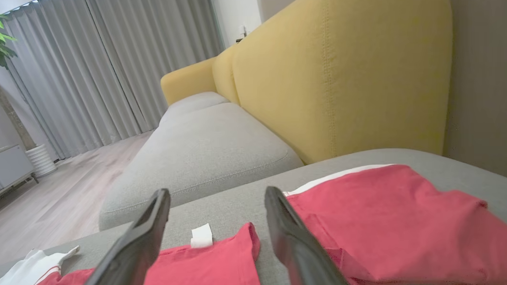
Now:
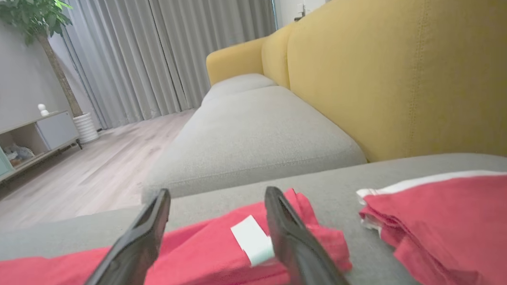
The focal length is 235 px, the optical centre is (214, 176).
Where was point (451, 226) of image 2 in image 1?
[338, 214]
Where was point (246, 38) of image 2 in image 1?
[197, 59]
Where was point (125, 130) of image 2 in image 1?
[85, 158]
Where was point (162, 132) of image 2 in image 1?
[123, 156]
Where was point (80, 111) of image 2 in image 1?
[33, 144]
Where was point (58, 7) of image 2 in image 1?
[1, 40]
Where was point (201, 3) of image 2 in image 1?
[150, 28]
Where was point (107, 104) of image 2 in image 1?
[63, 133]
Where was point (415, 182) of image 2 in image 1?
[317, 181]
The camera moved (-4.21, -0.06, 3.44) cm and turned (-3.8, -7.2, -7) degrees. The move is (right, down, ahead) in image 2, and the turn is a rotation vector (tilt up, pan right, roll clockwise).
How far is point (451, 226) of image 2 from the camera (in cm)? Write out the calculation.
Match in image 1: (338, 214)
Lens distortion: too large to triangulate
Depth ≈ 17.3 cm
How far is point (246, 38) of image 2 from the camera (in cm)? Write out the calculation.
Match in image 1: (197, 59)
Lens distortion: small
Without the rotation = (197, 59) rotated by (3.8, 7.2, 7) degrees = (242, 39)
Parallax in x = 242 - 246 = -4 px, too small to triangulate
Depth ≈ 311.6 cm
